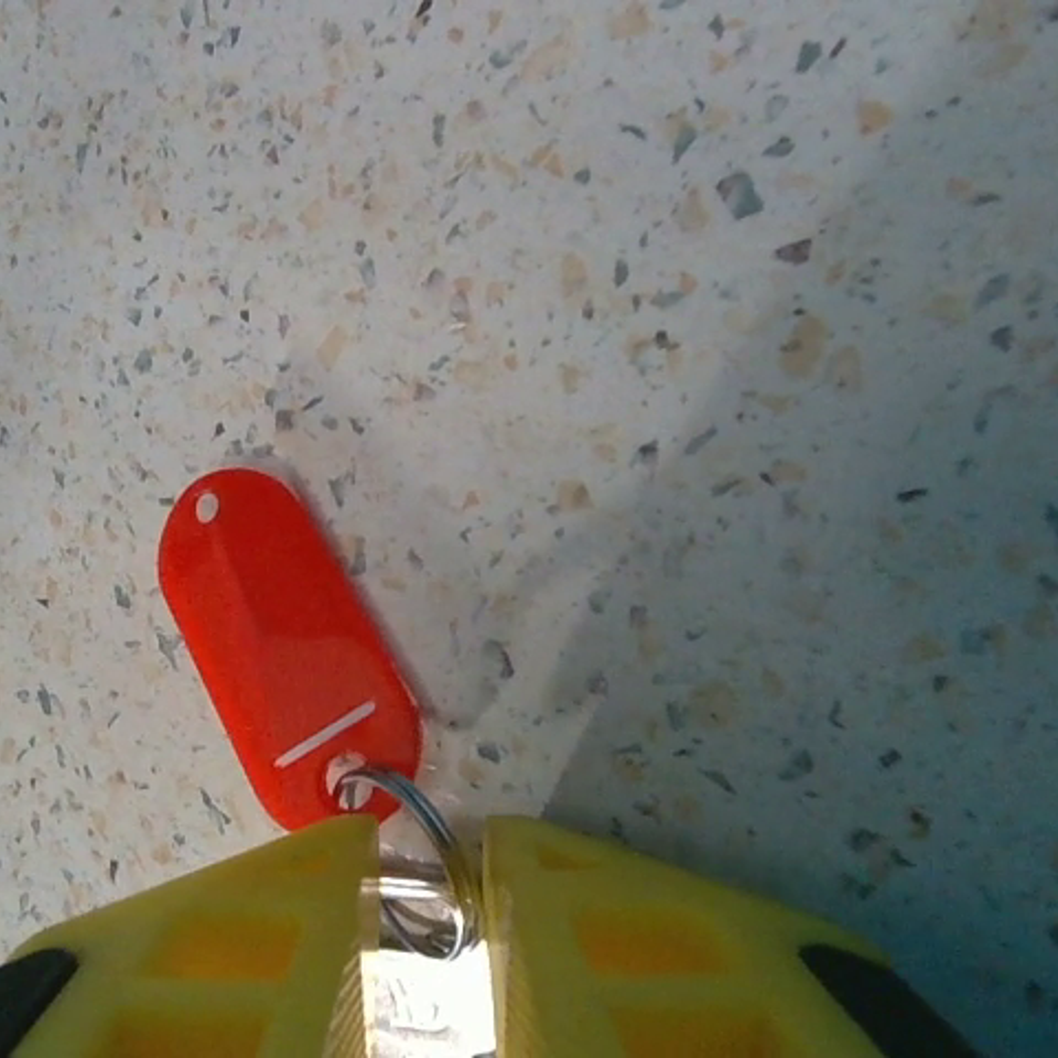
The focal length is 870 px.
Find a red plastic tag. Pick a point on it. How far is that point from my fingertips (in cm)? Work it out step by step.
Where the fingertips would meet: at (430, 858), depth ~ 9.3 cm
Red plastic tag: at (298, 671), depth ~ 10.3 cm
Ahead = object depth - fingertip depth = 10.3 - 9.3 = 1.0 cm
Right of the fingertips ~ -1.6 cm
Down from the fingertips ~ -1.9 cm
Distance = sqrt(ahead**2 + right**2 + down**2) = sqrt(1.0**2 + (-1.6)**2 + (-1.9)**2) = 2.7 cm
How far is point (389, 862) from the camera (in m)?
0.103
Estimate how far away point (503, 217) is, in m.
0.093
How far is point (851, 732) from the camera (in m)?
0.075
